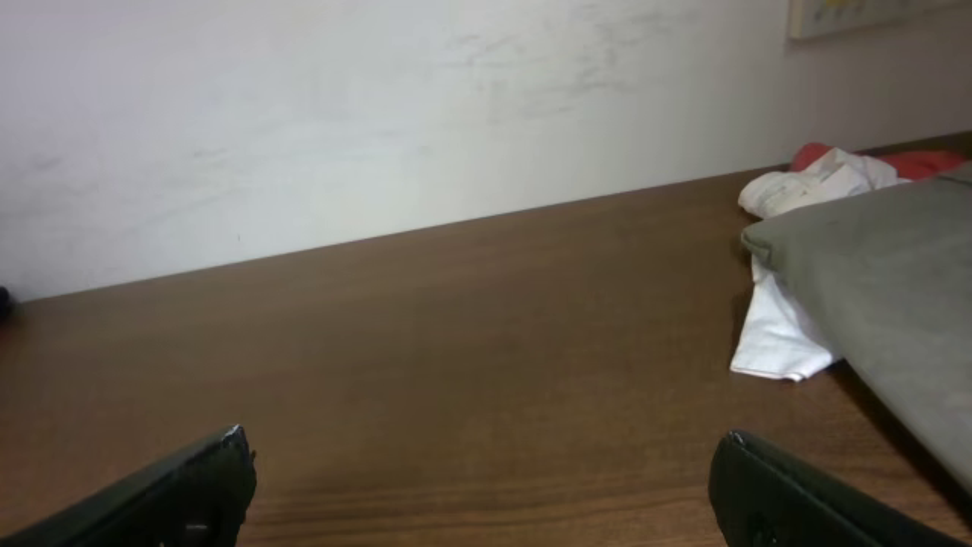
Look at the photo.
The grey garment at (869, 252) left of the gripper?
1) Yes 2) No
Answer: 2)
